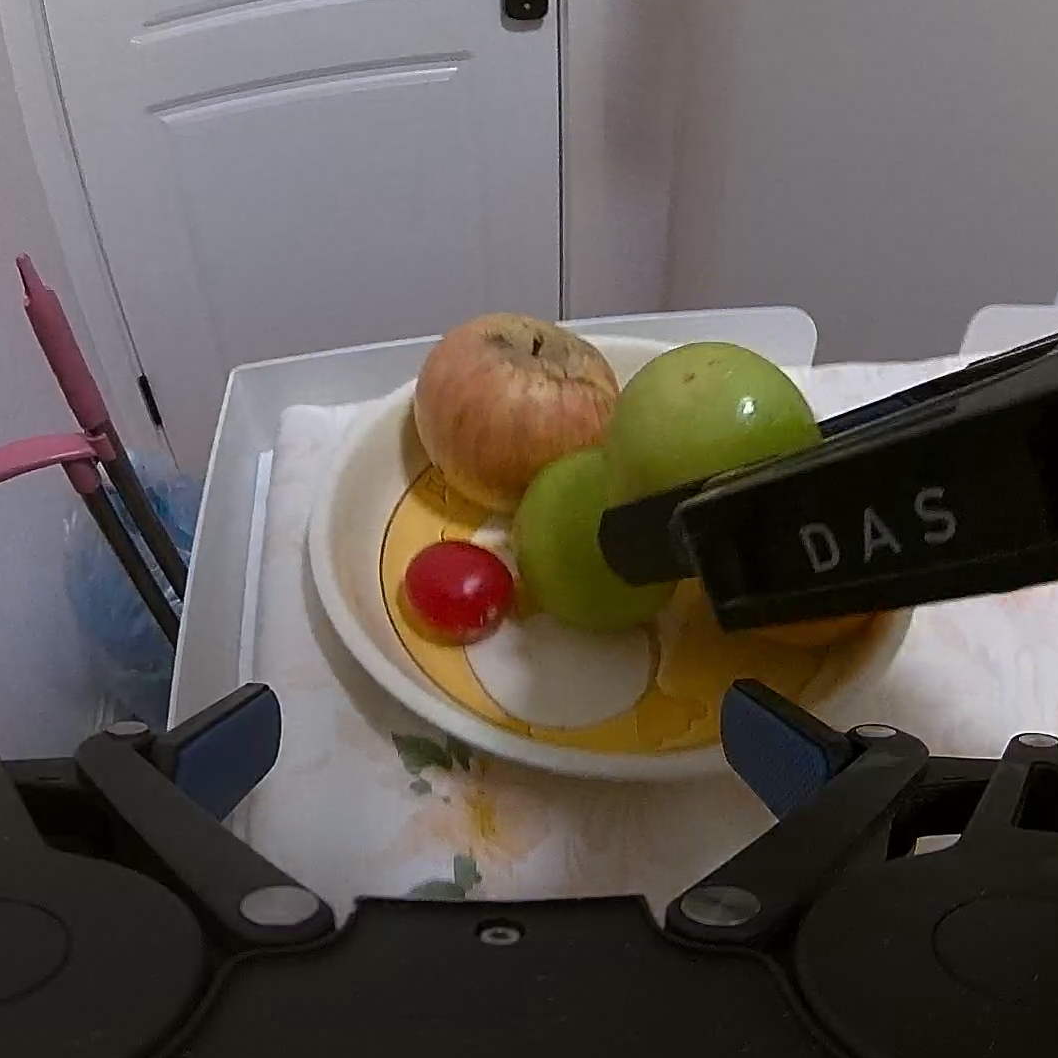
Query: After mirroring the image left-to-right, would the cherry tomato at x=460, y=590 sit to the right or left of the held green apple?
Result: right
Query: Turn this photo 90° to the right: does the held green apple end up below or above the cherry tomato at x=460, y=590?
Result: below
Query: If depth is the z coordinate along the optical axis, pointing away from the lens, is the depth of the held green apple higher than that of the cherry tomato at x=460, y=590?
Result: no
